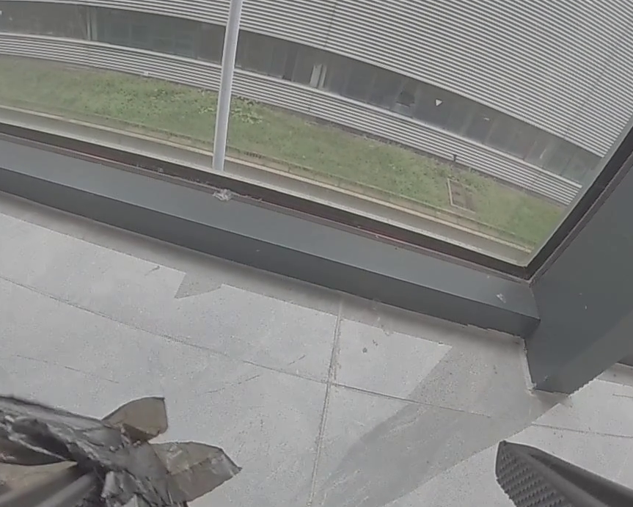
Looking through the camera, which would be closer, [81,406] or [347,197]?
[81,406]

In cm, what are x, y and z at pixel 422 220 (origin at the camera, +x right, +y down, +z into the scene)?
(13.6, -4.2, 47.8)

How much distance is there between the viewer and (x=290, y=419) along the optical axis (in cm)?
32.7

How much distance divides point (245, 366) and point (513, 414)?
29.4 cm

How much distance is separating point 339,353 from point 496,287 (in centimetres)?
21.4

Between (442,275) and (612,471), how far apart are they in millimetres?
320

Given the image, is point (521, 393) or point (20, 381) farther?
point (521, 393)

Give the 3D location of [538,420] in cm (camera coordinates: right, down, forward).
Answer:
(25.1, 18.7, 37.0)

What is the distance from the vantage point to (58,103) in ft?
1.389

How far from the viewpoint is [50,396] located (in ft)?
0.940

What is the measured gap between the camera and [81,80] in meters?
0.402

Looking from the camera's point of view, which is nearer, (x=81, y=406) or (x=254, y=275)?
(x=81, y=406)

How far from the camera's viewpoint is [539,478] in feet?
0.226

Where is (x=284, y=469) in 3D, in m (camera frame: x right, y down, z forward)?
(-0.027, 0.183, 0.295)

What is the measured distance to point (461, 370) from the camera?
400mm

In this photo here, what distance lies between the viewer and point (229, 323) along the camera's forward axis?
0.383 metres

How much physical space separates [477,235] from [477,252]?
0.090 feet

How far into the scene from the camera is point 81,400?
293 mm

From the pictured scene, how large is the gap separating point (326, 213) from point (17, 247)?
0.379m

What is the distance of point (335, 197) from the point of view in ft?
1.555

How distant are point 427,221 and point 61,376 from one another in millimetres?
445
